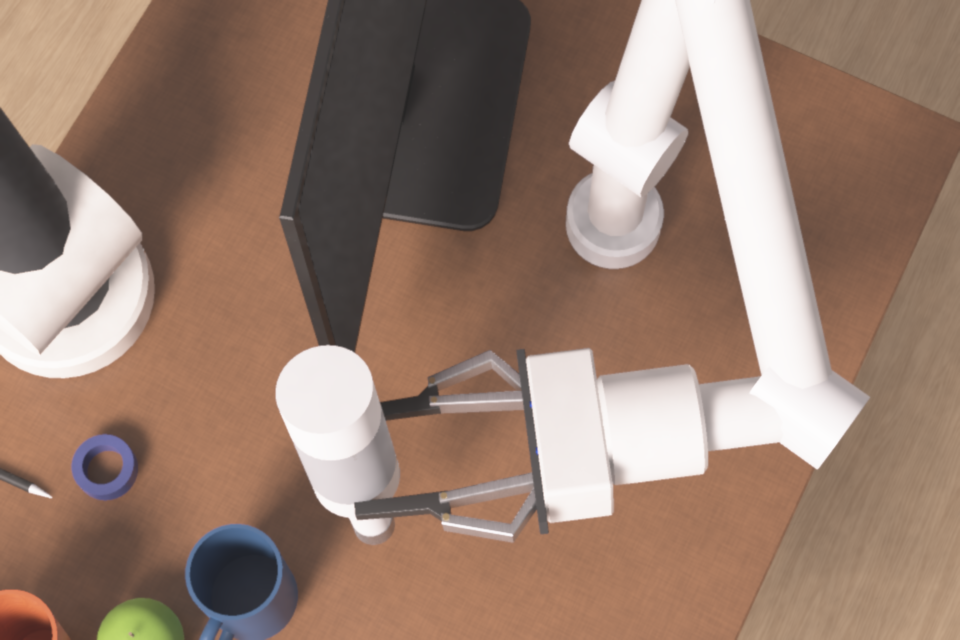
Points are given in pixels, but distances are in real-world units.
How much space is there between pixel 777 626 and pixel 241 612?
956mm

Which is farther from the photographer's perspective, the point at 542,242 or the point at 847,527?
the point at 847,527

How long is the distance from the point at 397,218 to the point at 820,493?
92.5 centimetres

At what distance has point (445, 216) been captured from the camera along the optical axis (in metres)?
1.43

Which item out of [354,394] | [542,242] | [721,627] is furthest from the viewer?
[542,242]

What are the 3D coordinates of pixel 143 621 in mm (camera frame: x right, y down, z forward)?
(-248, 222, 1273)

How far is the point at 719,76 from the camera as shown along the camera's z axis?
3.541ft

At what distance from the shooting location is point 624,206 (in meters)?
1.33

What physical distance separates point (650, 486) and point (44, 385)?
49.2 cm

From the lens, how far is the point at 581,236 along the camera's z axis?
139.3 centimetres

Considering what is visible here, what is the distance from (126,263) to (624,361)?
40.8 cm

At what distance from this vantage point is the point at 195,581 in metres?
1.26

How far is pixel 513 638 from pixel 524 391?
253 millimetres

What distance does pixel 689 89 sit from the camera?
147.2 cm

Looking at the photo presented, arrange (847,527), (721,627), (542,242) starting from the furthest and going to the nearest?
1. (847,527)
2. (542,242)
3. (721,627)

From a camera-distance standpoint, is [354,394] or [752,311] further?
[752,311]

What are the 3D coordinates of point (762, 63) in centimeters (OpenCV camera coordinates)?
(17.8, -16.2, 109.0)

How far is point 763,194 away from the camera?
3.598ft

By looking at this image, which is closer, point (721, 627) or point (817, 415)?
point (817, 415)

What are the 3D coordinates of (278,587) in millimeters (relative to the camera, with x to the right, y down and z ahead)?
(-143, 190, 1231)

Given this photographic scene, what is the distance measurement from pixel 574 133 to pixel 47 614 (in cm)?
51.0

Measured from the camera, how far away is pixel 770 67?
4.849ft

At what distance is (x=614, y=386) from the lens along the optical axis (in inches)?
44.71
